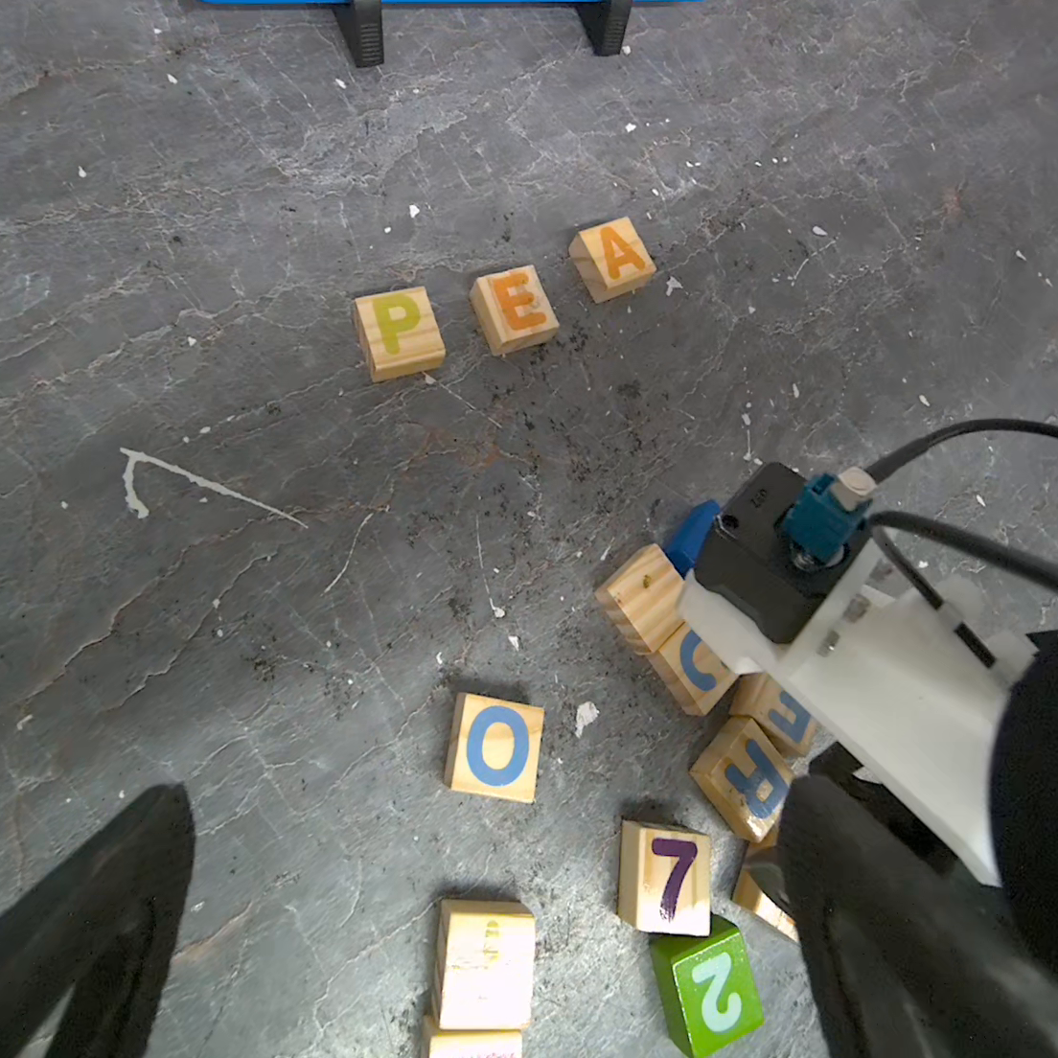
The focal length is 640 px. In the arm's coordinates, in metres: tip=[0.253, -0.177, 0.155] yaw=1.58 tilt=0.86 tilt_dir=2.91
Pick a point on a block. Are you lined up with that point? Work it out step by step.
Block: at (612, 258)
Going straight down, the gripper lands at: (375, 765)
Gap right in the image ≈ 0.095 m
Gap up in the image ≈ 0.202 m
Image right, in the arm's axes = (cos(yaw), sin(yaw)) = (cos(1.58), sin(1.58)) = (-0.009, 1.000)
Image up, in the arm's axes = (-sin(yaw), cos(yaw)) = (-1.000, -0.009)
Move = gap right × image right + gap up × image up = 0.095 × (-0.009, 1.000) + 0.202 × (-1.000, -0.009) = (-0.203, 0.093) m
Target = tip + move = (0.253, -0.177) + (-0.203, 0.093) = (0.050, -0.084) m
Length of the move = √((-0.203)² + 0.093²) = 0.223 m
Lined up (within 0.02 m)? 0.223 ≥ 0.02, so no
